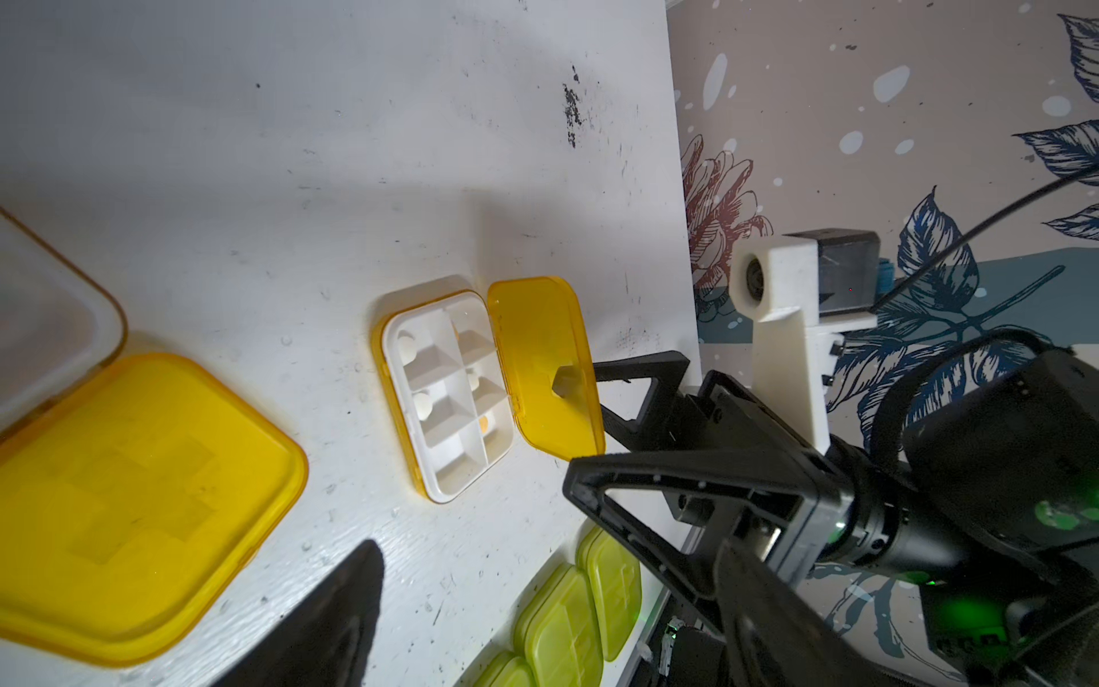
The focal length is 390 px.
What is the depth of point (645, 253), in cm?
44.2
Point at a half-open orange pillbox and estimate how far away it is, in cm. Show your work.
Pixel: (445, 387)
Edge pixels: (392, 415), (590, 356)
Size in the image = √((590 - 392)² + (415 - 356)²) = 207 px
True size ≈ 10.5 cm
Distance = focal length × true size / size in the image = 390 × 10.5 / 207 = 19.8 cm
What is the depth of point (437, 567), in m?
0.21
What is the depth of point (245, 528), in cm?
14.3
